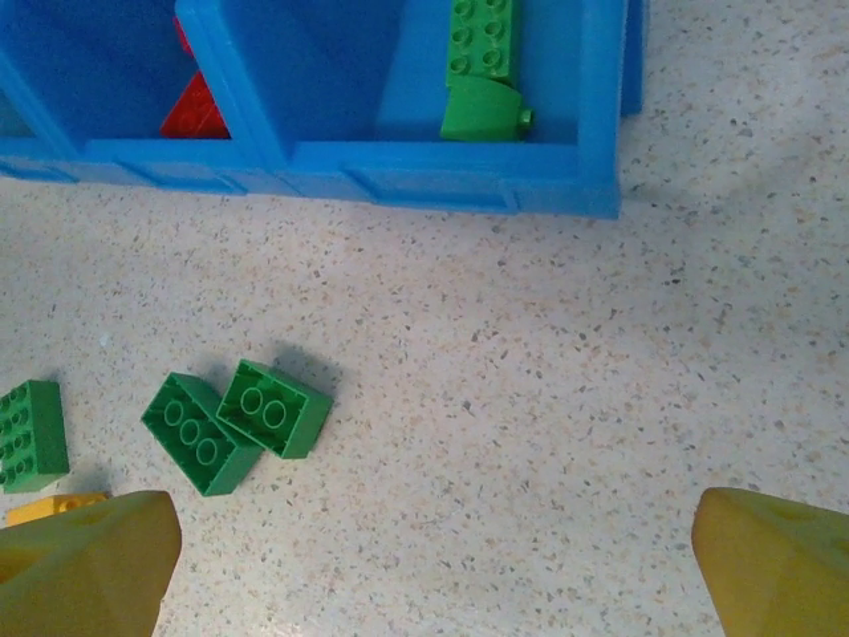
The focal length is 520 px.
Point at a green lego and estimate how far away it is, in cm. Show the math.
Pixel: (267, 405)
Opposite edges: (228, 388), (319, 433)
Span in the image = sqrt((319 - 228)**2 + (433 - 388)**2) = 102 px
True span ~ 5.3 cm
Depth = focal length * true span / span in the image = 520 * 5.3 / 102 = 27.0 cm
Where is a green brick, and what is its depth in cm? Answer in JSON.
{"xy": [214, 454], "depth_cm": 26.4}
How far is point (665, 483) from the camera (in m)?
0.20
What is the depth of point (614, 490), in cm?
20.4
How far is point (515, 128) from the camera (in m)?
0.23
